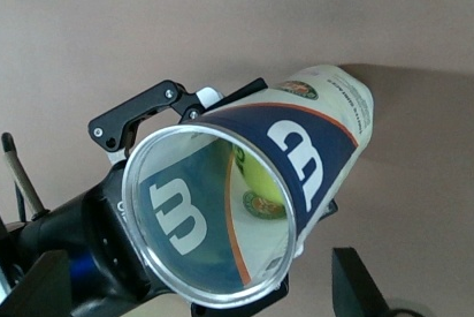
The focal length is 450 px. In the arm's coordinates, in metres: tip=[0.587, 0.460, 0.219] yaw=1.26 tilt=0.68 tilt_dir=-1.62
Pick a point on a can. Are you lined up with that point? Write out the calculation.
Can: pixel (229, 189)
Going straight down, the gripper lands at: (363, 131)
Gap right in the picture ≈ -0.031 m
Gap up in the picture ≈ -0.008 m
Picture right, in the arm's axes = (cos(yaw), sin(yaw)) = (cos(1.26), sin(1.26)) = (0.306, 0.952)
Picture up, in the arm's axes = (-sin(yaw), cos(yaw)) = (-0.952, 0.306)
Move = gap right × picture right + gap up × picture up = -0.031 × (0.306, 0.952) + (-0.008) × (-0.952, 0.306) = (-0.002, -0.032) m
Target = tip + move = (0.587, 0.460) + (-0.002, -0.032) = (0.585, 0.428) m
Length of the move = √((-0.002)² + (-0.032)²) = 0.032 m
Lined up (within 0.02 m)? 0.032 ≥ 0.02, so no
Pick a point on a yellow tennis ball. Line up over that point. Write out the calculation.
Yellow tennis ball: pixel (257, 178)
Going straight down, the gripper lands at: (363, 131)
Gap right in the picture ≈ -0.022 m
Gap up in the picture ≈ -0.004 m
Picture right, in the arm's axes = (cos(yaw), sin(yaw)) = (cos(1.26), sin(1.26)) = (0.306, 0.952)
Picture up, in the arm's axes = (-sin(yaw), cos(yaw)) = (-0.952, 0.306)
Move = gap right × picture right + gap up × picture up = -0.022 × (0.306, 0.952) + (-0.004) × (-0.952, 0.306) = (-0.003, -0.022) m
Target = tip + move = (0.587, 0.460) + (-0.003, -0.022) = (0.584, 0.438) m
Length of the move = √((-0.003)² + (-0.022)²) = 0.022 m
Lined up already (within 0.02 m)? 0.022 ≥ 0.02, so no
